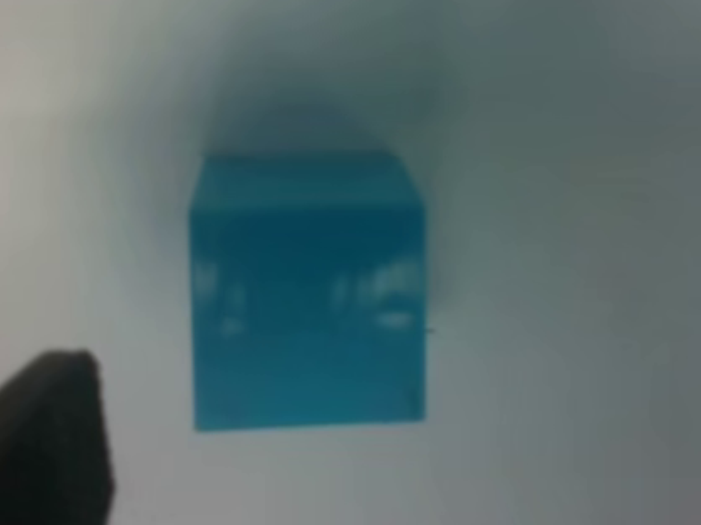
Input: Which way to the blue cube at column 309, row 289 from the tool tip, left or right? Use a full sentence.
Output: To line up with the blue cube at column 309, row 289, the gripper must shift left.
